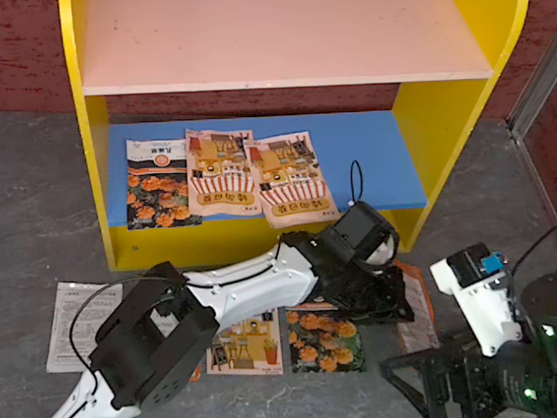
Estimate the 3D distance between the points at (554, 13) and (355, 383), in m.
0.738
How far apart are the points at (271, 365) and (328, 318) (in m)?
0.124
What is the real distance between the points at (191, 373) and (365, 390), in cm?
39.2
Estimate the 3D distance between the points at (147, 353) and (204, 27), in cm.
40.7
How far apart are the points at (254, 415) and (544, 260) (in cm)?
57.0
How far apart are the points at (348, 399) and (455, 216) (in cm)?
41.6
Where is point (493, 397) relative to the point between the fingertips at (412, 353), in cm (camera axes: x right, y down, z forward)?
3.5, 0.8, -10.3
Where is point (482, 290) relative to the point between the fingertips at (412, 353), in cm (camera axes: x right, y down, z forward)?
3.3, -8.1, -8.8
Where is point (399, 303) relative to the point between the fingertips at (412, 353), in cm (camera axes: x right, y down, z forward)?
5.0, -1.2, 19.5
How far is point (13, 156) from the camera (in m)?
1.177
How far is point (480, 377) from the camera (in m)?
0.529
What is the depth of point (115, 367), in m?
0.620
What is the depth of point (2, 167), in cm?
115.7
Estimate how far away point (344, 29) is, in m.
0.775
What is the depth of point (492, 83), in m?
0.745
